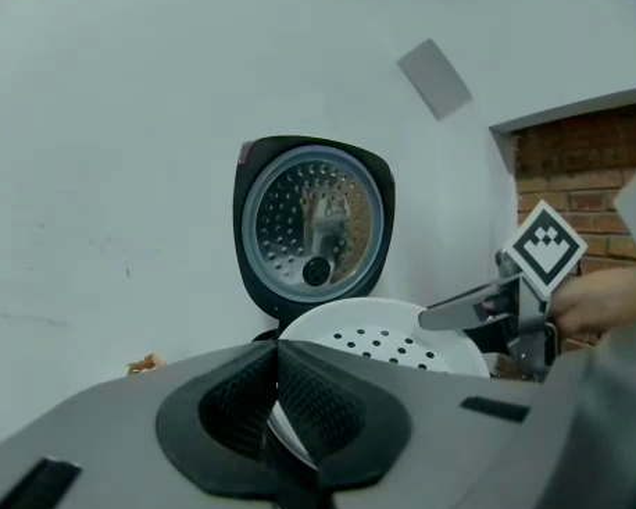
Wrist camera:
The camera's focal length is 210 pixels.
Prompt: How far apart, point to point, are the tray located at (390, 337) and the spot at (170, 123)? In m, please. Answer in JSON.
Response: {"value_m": 0.514}

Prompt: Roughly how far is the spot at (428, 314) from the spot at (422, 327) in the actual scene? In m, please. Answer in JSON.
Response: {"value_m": 0.022}

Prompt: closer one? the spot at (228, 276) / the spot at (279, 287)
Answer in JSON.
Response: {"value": "spot at (279, 287)"}

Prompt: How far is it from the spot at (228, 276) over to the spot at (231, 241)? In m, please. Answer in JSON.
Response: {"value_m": 0.067}

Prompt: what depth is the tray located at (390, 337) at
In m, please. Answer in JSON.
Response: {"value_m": 0.281}

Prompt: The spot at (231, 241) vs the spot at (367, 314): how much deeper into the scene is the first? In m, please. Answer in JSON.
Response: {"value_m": 0.061}

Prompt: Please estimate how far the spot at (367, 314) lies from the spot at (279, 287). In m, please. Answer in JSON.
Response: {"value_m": 0.133}

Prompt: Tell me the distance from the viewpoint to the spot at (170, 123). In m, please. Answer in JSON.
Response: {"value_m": 0.283}

